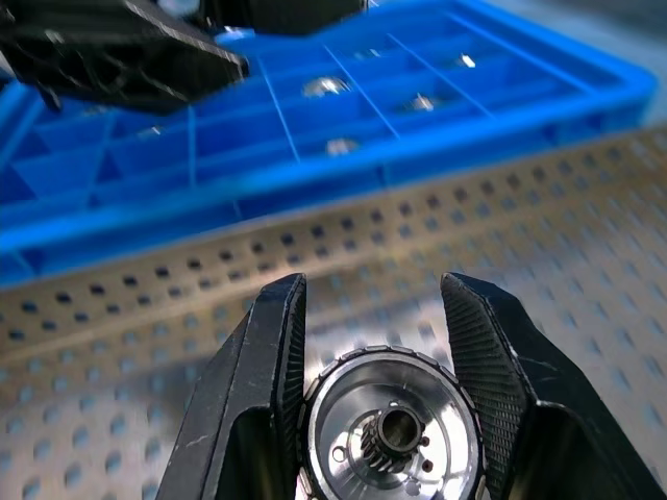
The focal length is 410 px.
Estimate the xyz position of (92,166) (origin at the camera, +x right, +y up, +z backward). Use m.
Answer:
(-0.151, 0.054, -0.260)

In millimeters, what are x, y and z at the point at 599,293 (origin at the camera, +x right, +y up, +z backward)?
(127, -20, -188)

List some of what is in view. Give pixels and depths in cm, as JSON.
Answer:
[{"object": "metal roller", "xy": [391, 432], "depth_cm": 7.8}]

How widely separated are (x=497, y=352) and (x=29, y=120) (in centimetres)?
34.7

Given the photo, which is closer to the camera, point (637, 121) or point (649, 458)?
point (649, 458)

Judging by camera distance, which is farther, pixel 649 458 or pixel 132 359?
pixel 132 359

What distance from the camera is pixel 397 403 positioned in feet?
0.282

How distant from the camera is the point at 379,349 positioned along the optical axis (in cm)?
8.9

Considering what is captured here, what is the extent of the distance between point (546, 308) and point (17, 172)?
31.8 cm

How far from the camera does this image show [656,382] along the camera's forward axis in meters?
0.156

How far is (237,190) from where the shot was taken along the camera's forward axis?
0.582 ft

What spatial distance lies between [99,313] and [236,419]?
161 mm

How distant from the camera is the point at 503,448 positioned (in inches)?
2.64

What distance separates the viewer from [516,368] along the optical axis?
0.065m

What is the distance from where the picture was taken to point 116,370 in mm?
184

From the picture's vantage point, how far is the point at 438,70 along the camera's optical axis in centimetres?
31.9

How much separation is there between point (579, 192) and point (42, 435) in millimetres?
283

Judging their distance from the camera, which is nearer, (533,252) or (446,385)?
(446,385)
